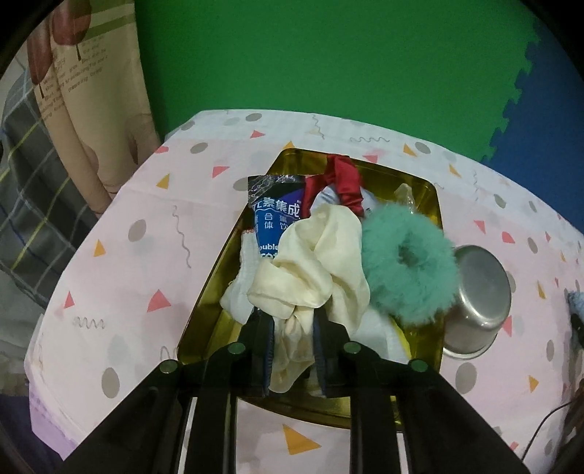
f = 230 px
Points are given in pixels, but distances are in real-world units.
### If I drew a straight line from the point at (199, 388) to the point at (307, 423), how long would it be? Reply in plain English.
Between the point at (199, 388) and the point at (307, 423), the distance is 12.6cm.

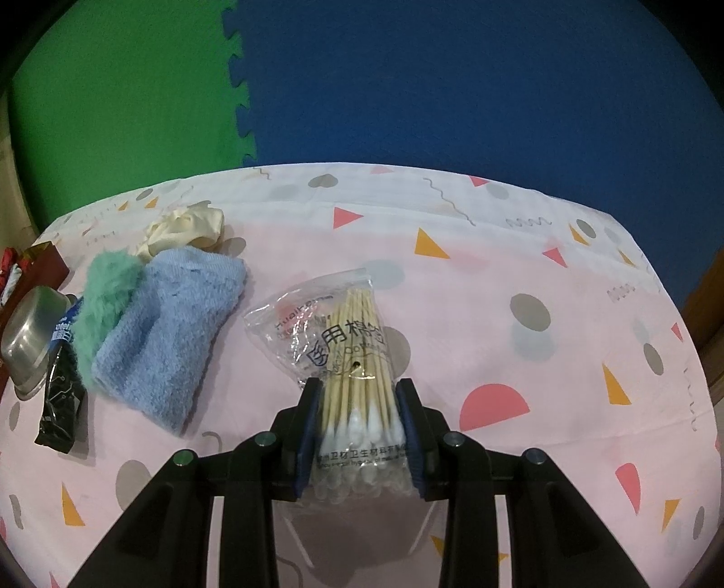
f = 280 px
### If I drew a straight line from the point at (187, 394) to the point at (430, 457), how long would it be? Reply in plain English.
Between the point at (187, 394) and the point at (430, 457), the distance is 10.7cm.

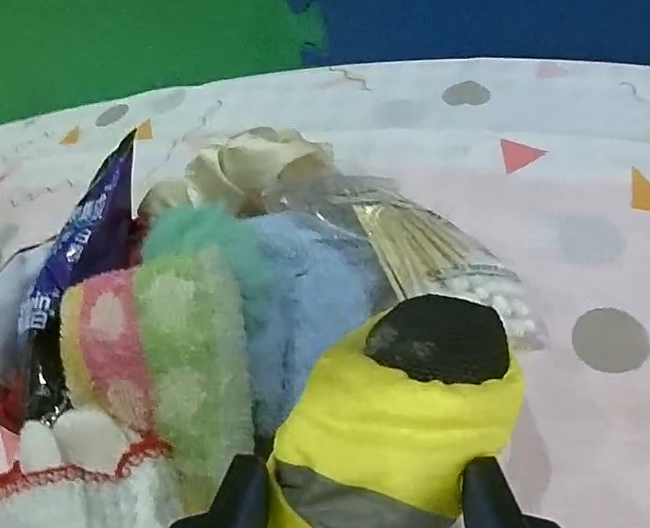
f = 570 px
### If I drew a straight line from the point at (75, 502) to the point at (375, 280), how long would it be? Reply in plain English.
Between the point at (75, 502) and the point at (375, 280), the distance is 13.9cm.

